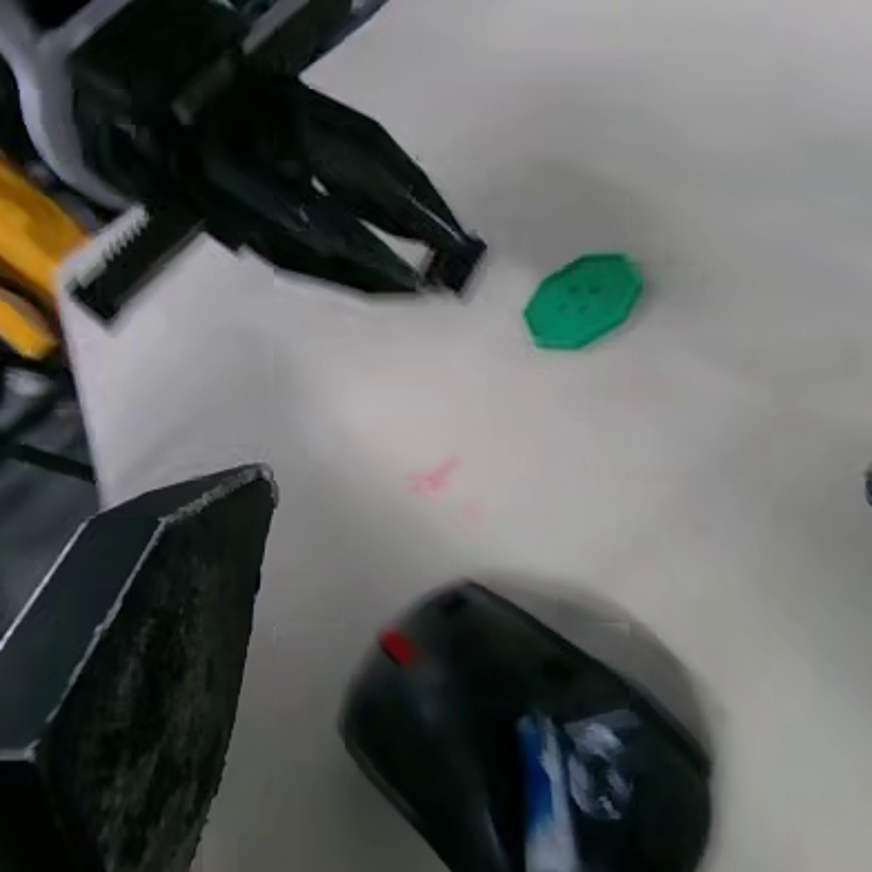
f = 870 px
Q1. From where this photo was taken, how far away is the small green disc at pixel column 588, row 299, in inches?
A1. 12in.

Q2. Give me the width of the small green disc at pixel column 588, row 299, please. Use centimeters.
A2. 4cm.

